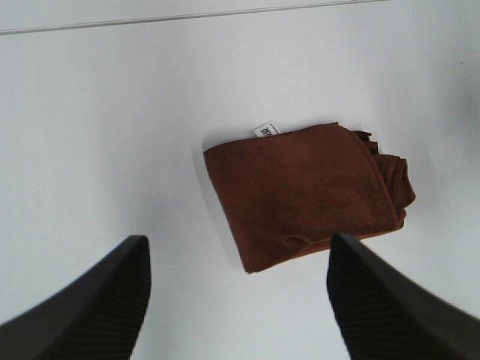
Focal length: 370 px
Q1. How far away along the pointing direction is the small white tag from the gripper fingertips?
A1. 0.251 meters

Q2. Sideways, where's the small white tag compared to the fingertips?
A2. Right by 0.032 meters

